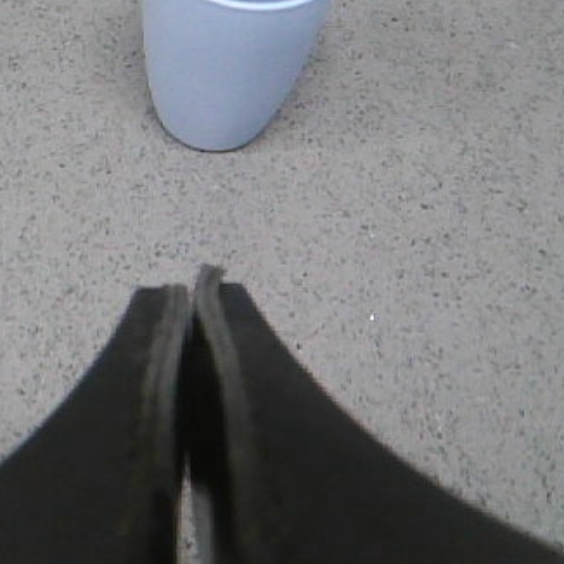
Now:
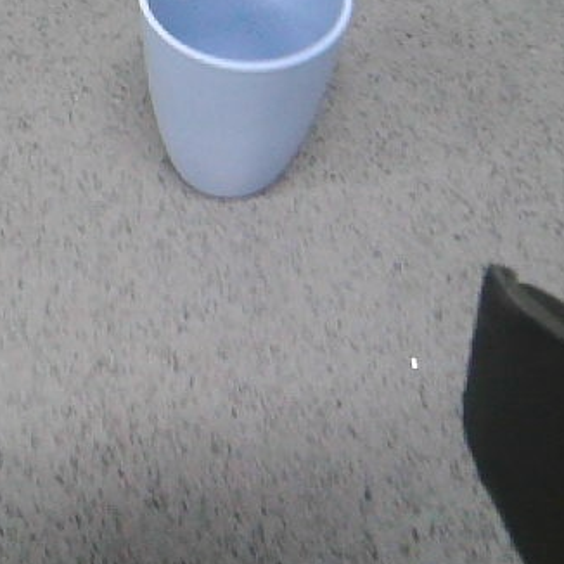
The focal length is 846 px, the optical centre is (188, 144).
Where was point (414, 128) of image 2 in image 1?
[391, 104]
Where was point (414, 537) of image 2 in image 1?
hidden
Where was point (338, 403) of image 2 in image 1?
[297, 346]
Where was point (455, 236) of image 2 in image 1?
[423, 205]
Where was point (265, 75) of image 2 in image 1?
[257, 13]
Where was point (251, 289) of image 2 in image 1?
[223, 236]
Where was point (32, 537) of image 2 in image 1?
out of view
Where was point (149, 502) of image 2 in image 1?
hidden
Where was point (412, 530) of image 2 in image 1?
hidden
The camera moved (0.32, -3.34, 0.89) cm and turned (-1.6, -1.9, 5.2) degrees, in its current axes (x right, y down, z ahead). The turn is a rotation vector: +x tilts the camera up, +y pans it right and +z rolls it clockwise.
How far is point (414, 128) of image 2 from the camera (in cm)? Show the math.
Match in image 1: (391, 104)
Lens distortion: small
Without the rotation = (391, 104) rotated by (1.6, 1.9, -5.2) degrees = (416, 60)
Disparity in y = 60 - 128 = -68 px
Pixels from centre = 60 - 144 = -84 px
Depth = (focal length * move down - pixels from centre * move ahead) / disparity = (846 * (-3.34) - (-84) * 0.89) / (-68) = (-2825.64 - (-74.76)) / (-68) = -2750.88 / (-68) = 40.5 cm
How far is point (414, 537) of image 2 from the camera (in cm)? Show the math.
Match in image 1: hidden, so can't triangulate
Estimated depth: about 30.0 cm
